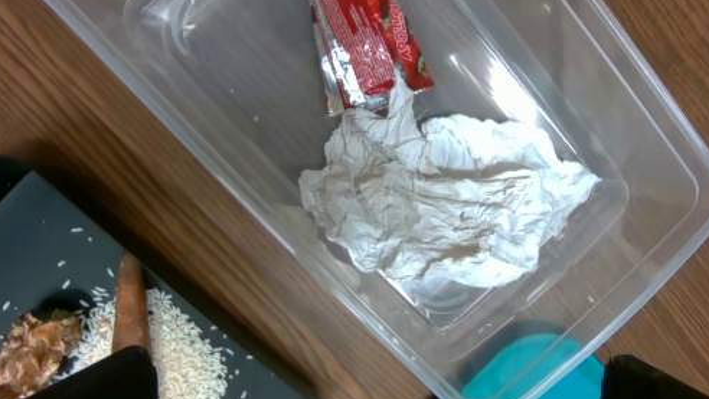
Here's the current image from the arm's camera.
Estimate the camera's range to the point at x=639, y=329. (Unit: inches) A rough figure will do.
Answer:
Somewhere near 14 inches.
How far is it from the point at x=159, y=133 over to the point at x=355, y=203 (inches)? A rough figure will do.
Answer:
Straight line: 5 inches.
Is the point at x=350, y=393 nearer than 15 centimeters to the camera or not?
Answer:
no
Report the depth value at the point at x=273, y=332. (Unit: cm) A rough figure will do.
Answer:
33 centimeters, roughly.
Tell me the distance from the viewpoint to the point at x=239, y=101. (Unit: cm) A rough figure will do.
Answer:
Depth: 31 centimeters.
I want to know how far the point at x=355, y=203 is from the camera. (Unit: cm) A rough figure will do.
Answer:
Its depth is about 29 centimeters.
